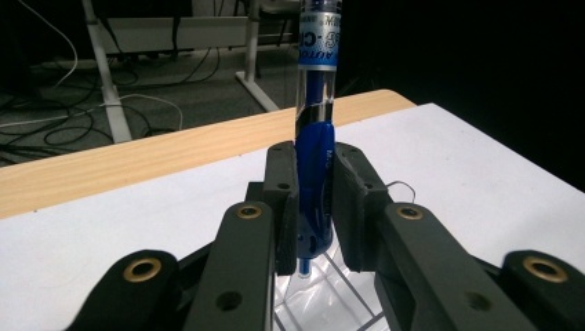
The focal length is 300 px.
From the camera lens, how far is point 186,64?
1889 millimetres

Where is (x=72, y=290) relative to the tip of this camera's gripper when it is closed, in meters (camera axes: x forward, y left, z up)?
(0.104, 0.171, -0.084)

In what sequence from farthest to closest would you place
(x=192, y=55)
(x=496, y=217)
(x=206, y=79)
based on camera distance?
1. (x=192, y=55)
2. (x=206, y=79)
3. (x=496, y=217)

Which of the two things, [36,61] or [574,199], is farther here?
[36,61]

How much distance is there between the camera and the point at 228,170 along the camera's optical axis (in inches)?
13.21

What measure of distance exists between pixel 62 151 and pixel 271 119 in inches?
45.67

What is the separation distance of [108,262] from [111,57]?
6.200 feet

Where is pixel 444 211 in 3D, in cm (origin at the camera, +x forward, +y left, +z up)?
(34.0, -17.4, -5.3)

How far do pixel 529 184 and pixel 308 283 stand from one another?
1.179 feet

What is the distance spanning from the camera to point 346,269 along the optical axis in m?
0.265

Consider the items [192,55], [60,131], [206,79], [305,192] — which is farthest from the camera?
[192,55]

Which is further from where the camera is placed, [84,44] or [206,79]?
[206,79]

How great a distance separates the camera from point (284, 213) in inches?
2.97

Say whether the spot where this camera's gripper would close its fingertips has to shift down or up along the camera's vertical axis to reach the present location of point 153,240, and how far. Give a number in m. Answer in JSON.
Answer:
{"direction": "down", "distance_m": 0.057}

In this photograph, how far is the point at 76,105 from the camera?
55.51 inches

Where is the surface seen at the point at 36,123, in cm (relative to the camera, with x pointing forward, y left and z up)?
(127.7, 110.2, 18.2)

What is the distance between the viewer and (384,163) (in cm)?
39.0

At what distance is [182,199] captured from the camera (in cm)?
29.5

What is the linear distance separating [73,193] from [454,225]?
0.402 metres

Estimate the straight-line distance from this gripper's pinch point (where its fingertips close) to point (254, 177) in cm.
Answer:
22.7

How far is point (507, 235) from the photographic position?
1.081ft

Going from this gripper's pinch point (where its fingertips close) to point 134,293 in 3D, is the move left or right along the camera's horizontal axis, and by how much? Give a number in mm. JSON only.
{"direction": "left", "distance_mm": 37}

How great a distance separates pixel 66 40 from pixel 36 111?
366 millimetres

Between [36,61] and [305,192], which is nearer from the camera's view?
[305,192]

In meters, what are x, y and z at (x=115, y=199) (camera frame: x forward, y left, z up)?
(0.282, 0.168, -0.032)

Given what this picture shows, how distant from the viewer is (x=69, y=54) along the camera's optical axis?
1.440 m

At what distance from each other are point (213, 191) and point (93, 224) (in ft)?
0.353
